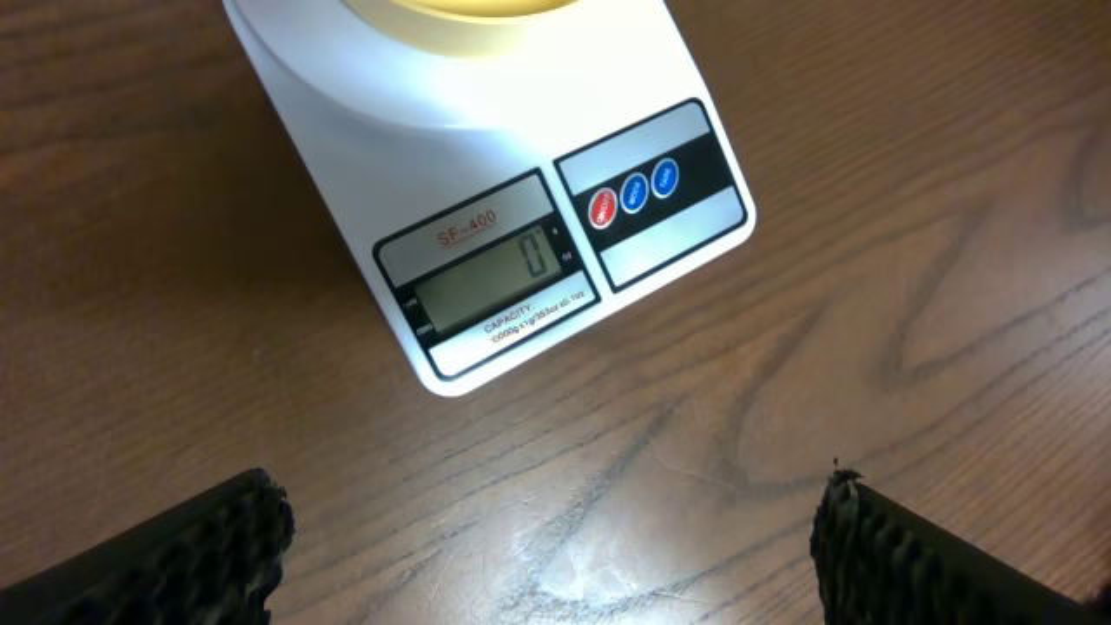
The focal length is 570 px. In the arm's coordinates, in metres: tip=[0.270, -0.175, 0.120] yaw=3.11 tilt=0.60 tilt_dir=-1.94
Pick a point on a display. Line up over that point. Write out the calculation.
Display: pixel (492, 278)
Spot straight below the gripper: (484, 434)
Gap right in the image ≈ -0.001 m
Gap up in the image ≈ 0.057 m
Image right, in the arm's axes = (cos(yaw), sin(yaw)) = (cos(3.11), sin(3.11)) = (-1.000, 0.032)
Image up, in the arm's axes = (-sin(yaw), cos(yaw)) = (-0.032, -1.000)
Move = gap right × image right + gap up × image up = -0.001 × (-1.000, 0.032) + 0.057 × (-0.032, -1.000) = (-0.001, -0.057) m
Target = tip + move = (0.270, -0.175) + (-0.001, -0.057) = (0.269, -0.232) m
Distance to move = √((-0.001)² + (-0.057)²) = 0.057 m
Lined up before the move (within 0.02 m)? 0.057 ≥ 0.02, so no
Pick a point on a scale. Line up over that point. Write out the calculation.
Scale: pixel (526, 172)
Spot straight below the gripper: (484, 434)
Gap right in the image ≈ 0.011 m
Gap up in the image ≈ 0.096 m
Image right, in the arm's axes = (cos(yaw), sin(yaw)) = (cos(3.11), sin(3.11)) = (-1.000, 0.032)
Image up, in the arm's axes = (-sin(yaw), cos(yaw)) = (-0.032, -1.000)
Move = gap right × image right + gap up × image up = 0.011 × (-1.000, 0.032) + 0.096 × (-0.032, -1.000) = (-0.014, -0.096) m
Target = tip + move = (0.270, -0.175) + (-0.014, -0.096) = (0.256, -0.271) m
Distance to move = √((-0.014)² + (-0.096)²) = 0.097 m
Lined up before the move (within 0.02 m)? 0.097 ≥ 0.02, so no
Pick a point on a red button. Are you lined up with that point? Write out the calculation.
Red button: pixel (603, 202)
Spot straight below the gripper: (484, 434)
Gap right in the image ≈ 0.041 m
Gap up in the image ≈ 0.088 m
Image right, in the arm's axes = (cos(yaw), sin(yaw)) = (cos(3.11), sin(3.11)) = (-1.000, 0.032)
Image up, in the arm's axes = (-sin(yaw), cos(yaw)) = (-0.032, -1.000)
Move = gap right × image right + gap up × image up = 0.041 × (-1.000, 0.032) + 0.088 × (-0.032, -1.000) = (-0.044, -0.087) m
Target = tip + move = (0.270, -0.175) + (-0.044, -0.087) = (0.226, -0.262) m
Distance to move = √((-0.044)² + (-0.087)²) = 0.097 m
Lined up (within 0.02 m)? 0.097 ≥ 0.02, so no
